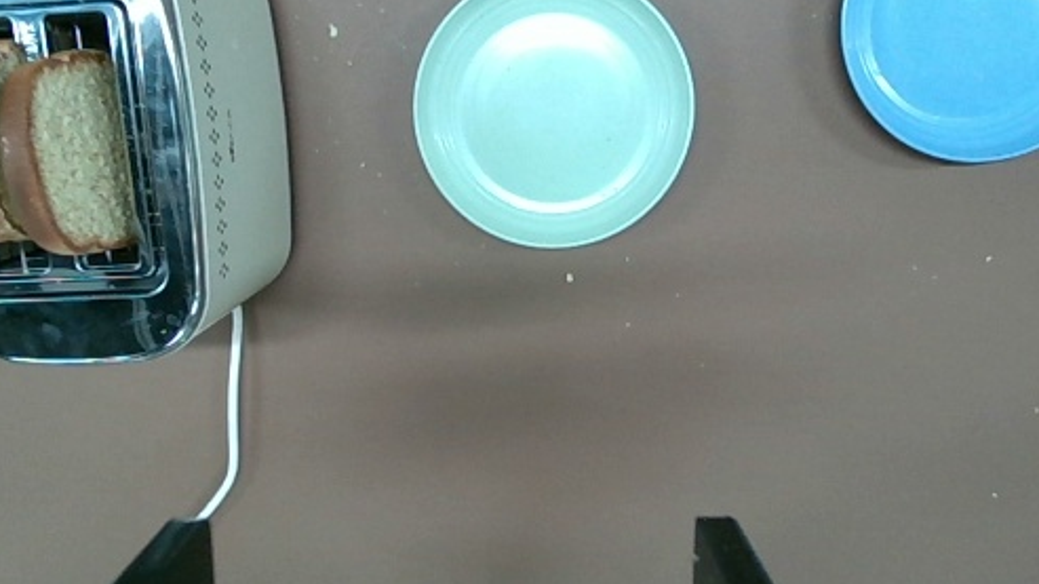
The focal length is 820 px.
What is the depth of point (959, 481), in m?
0.641
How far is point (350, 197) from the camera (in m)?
0.620
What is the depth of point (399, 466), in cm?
66.1
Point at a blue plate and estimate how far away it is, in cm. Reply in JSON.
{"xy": [991, 1], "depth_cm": 56.2}
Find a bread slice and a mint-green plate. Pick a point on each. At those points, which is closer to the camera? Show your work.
Bread slice: at (64, 138), depth ≈ 41.3 cm
Mint-green plate: at (555, 81), depth ≈ 59.0 cm
Depths: 41.3 < 59.0
Closer: bread slice
